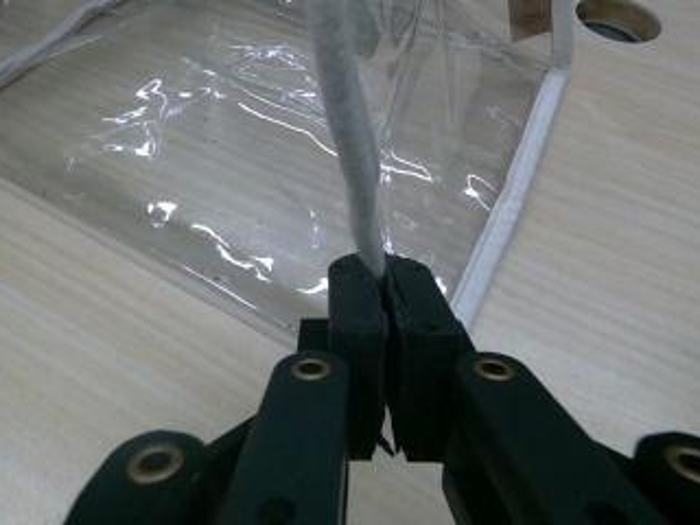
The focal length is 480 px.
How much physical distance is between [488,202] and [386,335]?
0.14 metres

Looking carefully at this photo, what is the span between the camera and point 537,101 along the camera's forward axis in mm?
242

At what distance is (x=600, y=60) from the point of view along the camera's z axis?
266 mm

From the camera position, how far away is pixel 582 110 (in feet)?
0.79

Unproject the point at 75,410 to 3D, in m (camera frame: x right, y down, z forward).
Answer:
(-0.088, 0.047, 0.148)

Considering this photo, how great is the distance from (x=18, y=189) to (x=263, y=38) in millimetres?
143

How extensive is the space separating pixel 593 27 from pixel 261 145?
0.745 ft

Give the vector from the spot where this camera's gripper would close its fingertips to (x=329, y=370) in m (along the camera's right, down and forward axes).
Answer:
(-0.008, 0.010, -0.041)

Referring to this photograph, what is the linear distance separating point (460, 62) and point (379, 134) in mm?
73

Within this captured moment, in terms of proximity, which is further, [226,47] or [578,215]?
[226,47]

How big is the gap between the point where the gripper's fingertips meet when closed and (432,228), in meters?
0.09

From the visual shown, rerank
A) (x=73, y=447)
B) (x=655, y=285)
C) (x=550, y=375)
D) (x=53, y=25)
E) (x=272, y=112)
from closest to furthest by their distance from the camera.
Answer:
(x=73, y=447), (x=550, y=375), (x=655, y=285), (x=272, y=112), (x=53, y=25)

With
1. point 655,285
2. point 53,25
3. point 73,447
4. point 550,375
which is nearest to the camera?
point 73,447

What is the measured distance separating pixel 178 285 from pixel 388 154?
4.19 inches

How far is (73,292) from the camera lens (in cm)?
16.9

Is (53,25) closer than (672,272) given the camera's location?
No

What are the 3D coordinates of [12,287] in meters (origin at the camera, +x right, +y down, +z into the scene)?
(-0.124, 0.009, 0.168)

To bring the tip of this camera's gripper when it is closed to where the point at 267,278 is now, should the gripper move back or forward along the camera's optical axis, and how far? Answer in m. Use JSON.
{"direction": "forward", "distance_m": 0.065}

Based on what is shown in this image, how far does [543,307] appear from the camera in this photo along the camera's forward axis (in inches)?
7.04

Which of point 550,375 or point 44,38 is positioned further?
point 44,38

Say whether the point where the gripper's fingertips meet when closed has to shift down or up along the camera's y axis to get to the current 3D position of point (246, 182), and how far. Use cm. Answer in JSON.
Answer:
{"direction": "up", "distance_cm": 4.1}

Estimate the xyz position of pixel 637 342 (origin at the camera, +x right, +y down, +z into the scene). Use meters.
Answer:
(0.103, 0.029, 0.174)

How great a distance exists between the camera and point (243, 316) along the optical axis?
16.9cm

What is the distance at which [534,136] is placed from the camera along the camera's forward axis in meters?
0.23

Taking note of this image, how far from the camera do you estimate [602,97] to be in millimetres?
248

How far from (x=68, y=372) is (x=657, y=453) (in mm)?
162

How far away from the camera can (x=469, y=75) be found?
24.9cm
